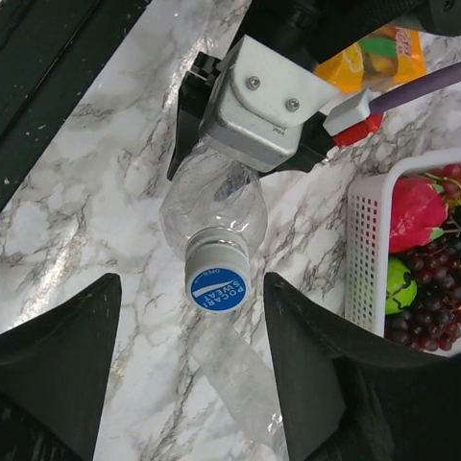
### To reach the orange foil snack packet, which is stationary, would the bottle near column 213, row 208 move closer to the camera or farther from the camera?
Farther.

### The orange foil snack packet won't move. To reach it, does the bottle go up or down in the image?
Up.

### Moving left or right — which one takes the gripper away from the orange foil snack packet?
Left.

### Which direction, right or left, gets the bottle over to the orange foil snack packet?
Right.

